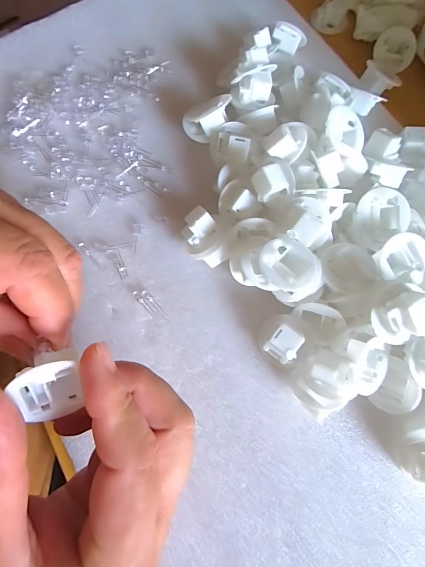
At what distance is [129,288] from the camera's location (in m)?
0.223

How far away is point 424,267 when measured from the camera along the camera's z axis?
0.198 m

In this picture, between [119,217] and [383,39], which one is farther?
[383,39]

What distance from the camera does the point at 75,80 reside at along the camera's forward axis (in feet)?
0.872

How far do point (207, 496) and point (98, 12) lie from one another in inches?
15.11

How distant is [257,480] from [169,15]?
0.368 metres

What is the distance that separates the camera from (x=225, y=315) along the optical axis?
0.717ft

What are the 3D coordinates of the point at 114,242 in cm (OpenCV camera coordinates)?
(-6.9, -2.9, 23.0)

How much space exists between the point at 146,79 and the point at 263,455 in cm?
28.8

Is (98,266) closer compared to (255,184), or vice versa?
(255,184)

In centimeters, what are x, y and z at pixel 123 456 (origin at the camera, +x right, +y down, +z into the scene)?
(-2.9, 5.6, 10.5)

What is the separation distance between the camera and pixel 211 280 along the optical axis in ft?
0.735

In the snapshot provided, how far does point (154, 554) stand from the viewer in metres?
0.113

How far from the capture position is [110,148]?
24.8 cm

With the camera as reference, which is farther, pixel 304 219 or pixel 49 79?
pixel 49 79

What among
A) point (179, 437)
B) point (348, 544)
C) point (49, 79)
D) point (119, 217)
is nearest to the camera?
point (179, 437)

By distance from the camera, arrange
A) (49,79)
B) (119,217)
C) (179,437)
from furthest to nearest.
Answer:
(49,79)
(119,217)
(179,437)

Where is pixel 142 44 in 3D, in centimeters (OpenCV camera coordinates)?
(-5.9, -20.2, 27.6)

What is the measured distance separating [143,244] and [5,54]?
0.687 ft

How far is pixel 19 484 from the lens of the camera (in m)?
0.104

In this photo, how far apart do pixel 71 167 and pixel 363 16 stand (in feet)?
0.911

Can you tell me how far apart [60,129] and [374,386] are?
0.285m

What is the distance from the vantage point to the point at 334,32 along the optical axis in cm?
29.5
